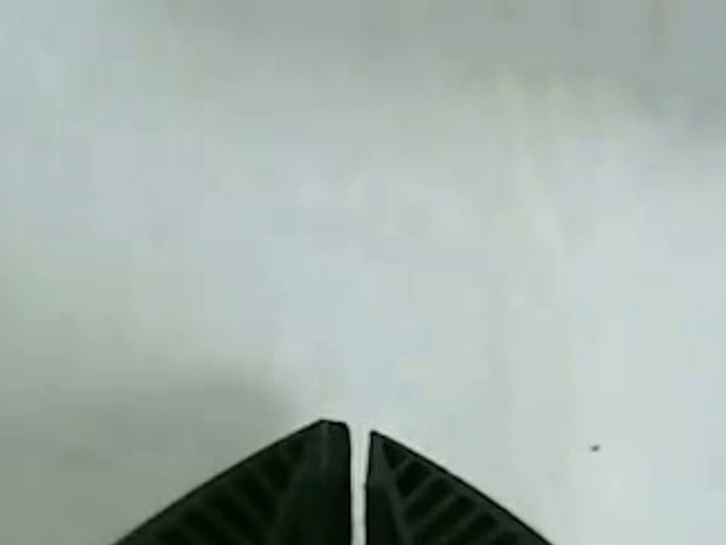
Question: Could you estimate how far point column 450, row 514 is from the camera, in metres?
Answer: 0.110m or so.

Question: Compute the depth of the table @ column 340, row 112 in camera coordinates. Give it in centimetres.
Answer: Approximately 14.6cm.

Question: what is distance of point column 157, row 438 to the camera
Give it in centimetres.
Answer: Roughly 13.7cm from the viewpoint.

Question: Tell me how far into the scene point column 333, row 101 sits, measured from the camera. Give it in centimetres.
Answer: Around 14.6cm.

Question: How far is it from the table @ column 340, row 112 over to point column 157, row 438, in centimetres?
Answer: That's roughly 5.2cm.

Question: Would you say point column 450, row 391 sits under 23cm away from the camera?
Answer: yes

